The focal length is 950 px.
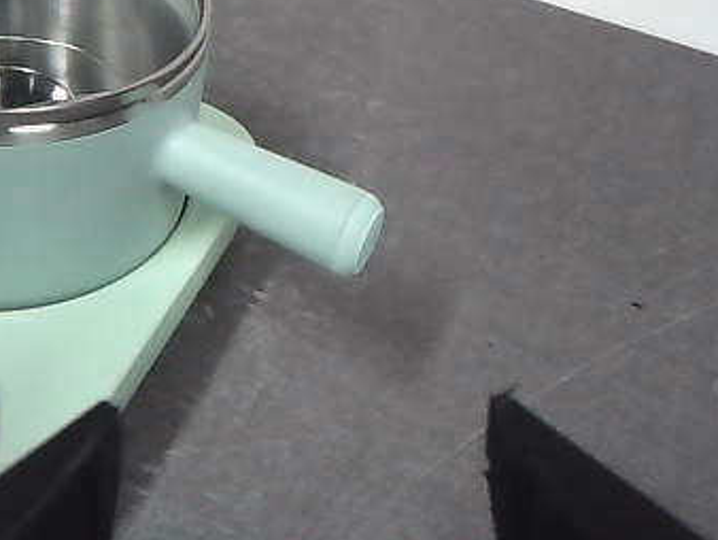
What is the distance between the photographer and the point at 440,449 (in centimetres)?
41.5

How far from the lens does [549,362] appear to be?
0.46m

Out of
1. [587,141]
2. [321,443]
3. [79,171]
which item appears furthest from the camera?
[587,141]

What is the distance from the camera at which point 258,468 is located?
39.0cm

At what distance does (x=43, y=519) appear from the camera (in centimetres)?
9.3

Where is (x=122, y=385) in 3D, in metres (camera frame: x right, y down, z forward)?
(-0.085, 0.041, 0.342)

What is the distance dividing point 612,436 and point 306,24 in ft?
1.11

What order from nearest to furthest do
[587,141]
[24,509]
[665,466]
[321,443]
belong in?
[24,509]
[321,443]
[665,466]
[587,141]

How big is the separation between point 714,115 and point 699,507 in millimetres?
317

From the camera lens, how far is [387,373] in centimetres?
43.8

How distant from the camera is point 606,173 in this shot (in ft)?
1.90

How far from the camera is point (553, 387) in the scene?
0.45 meters

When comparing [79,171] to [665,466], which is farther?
[665,466]

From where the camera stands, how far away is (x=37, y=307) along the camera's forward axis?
35.2cm

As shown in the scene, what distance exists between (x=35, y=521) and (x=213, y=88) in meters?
0.49

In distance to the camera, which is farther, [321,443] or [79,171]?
[321,443]

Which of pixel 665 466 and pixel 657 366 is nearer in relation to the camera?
pixel 665 466

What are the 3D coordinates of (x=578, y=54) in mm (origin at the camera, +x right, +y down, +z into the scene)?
(154, -151, 673)

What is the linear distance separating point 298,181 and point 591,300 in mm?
221

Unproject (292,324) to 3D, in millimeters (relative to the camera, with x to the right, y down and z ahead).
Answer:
(-31, 25, 446)

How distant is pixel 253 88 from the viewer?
569 mm

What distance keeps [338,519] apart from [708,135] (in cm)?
38.7

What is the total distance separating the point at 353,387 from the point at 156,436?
0.09m
